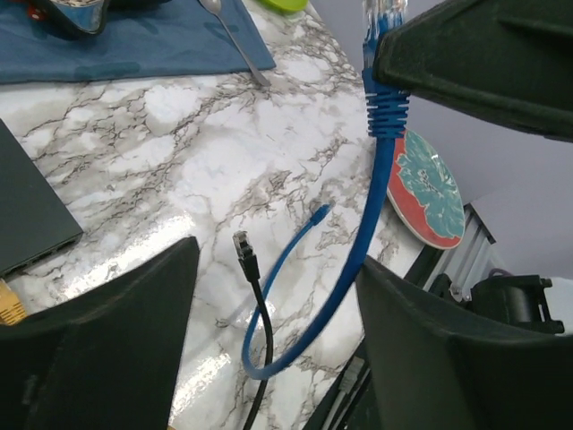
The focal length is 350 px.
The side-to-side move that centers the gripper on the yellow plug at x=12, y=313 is 0.17 m left.
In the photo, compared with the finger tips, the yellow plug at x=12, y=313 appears lower.
